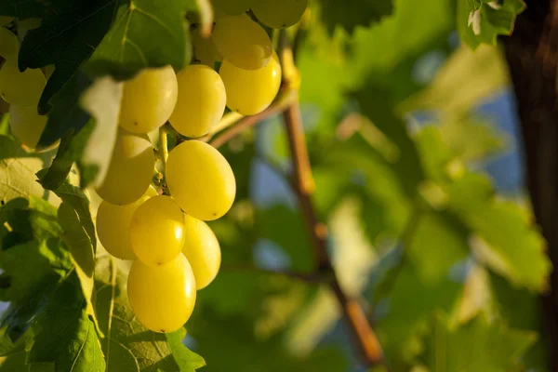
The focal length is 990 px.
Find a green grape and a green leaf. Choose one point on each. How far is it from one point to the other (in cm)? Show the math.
Green grape: at (200, 179), depth ≈ 28.0 cm
Green leaf: at (500, 232), depth ≈ 56.2 cm
Difference across the image ≈ 15.1 cm
Depth difference = 56.2 - 28.0 = 28.2 cm
Distance = √(difference across the image² + depth difference²) = √(15.1² + 28.2²) = 32.0 cm
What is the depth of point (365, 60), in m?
0.699
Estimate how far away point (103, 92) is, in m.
0.241
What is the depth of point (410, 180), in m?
0.569
